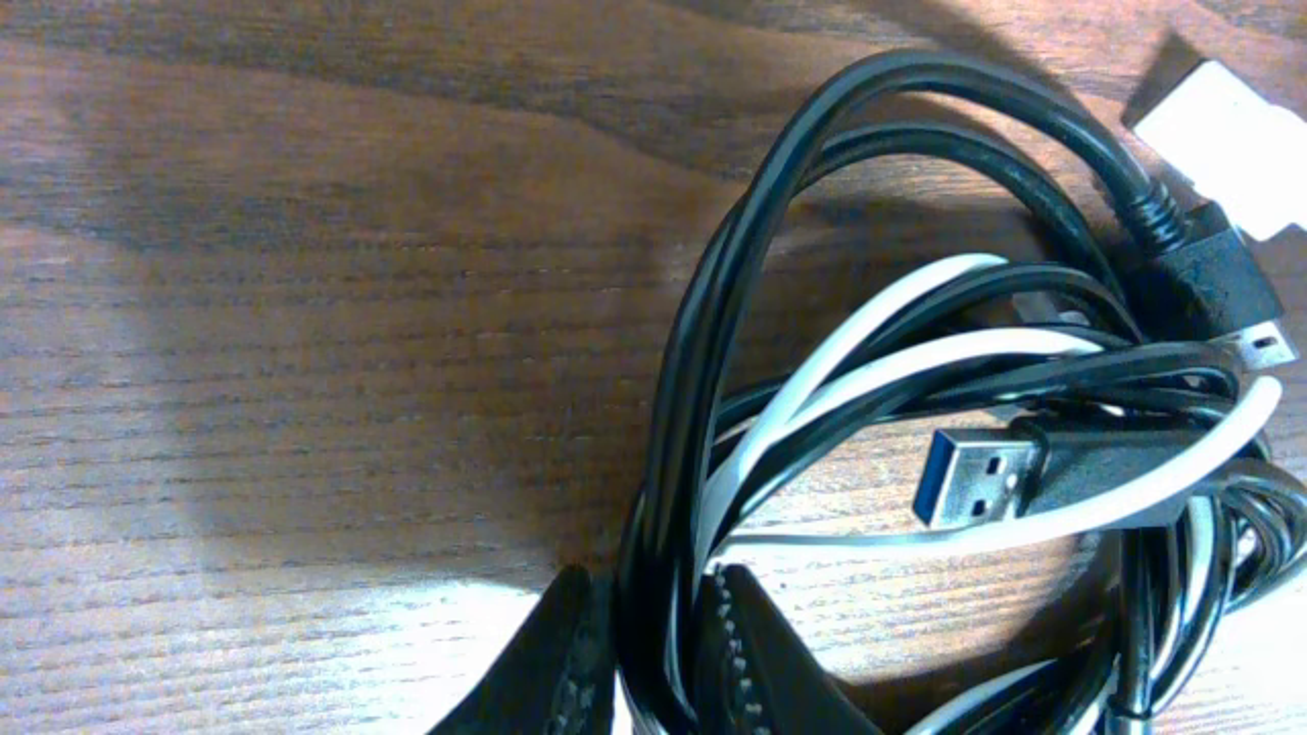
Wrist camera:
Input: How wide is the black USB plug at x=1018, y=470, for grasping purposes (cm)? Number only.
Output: 1.2
